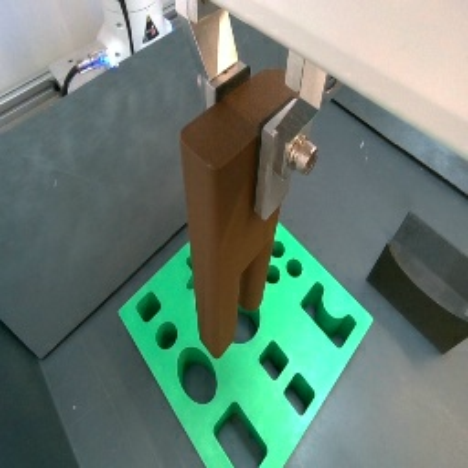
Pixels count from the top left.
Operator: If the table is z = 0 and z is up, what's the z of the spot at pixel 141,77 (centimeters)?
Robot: 14.5 centimeters
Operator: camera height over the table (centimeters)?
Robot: 38.9 centimeters
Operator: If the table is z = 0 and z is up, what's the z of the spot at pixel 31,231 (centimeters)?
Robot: 9.5 centimeters
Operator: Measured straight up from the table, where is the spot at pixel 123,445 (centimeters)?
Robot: 0.0 centimeters
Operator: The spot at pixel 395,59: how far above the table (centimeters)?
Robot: 35.4 centimeters
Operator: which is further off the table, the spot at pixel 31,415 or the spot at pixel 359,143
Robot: the spot at pixel 31,415
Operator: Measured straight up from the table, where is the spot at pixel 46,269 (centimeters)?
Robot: 6.3 centimeters
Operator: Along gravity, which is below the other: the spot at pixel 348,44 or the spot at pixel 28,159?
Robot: the spot at pixel 28,159
